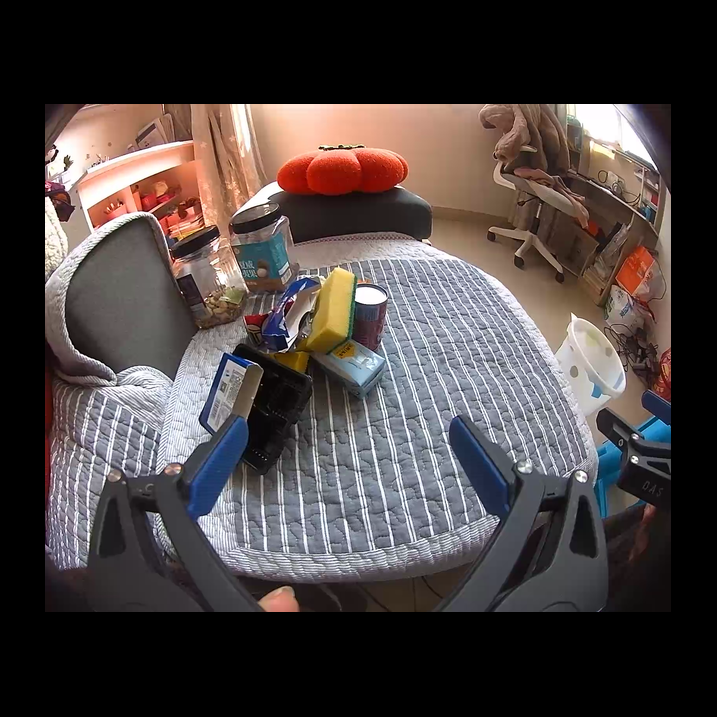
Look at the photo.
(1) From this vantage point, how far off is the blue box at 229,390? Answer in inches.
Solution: 9.1
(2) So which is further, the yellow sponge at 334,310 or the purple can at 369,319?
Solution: purple can
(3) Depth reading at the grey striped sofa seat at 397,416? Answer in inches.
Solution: 10.8
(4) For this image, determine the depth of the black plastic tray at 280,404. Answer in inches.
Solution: 9.6
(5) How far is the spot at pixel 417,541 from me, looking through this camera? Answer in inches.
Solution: 7.0
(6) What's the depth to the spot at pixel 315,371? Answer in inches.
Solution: 12.6
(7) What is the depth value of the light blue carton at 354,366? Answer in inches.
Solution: 11.1
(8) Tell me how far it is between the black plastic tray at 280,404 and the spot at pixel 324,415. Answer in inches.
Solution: 2.4
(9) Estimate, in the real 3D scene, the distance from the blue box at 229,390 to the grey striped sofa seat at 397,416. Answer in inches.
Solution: 7.6
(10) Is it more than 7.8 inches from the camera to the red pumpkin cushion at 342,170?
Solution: yes
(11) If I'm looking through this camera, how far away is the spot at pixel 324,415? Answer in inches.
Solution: 11.0
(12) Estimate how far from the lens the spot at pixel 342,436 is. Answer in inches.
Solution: 10.3
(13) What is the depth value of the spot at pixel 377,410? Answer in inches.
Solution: 11.2
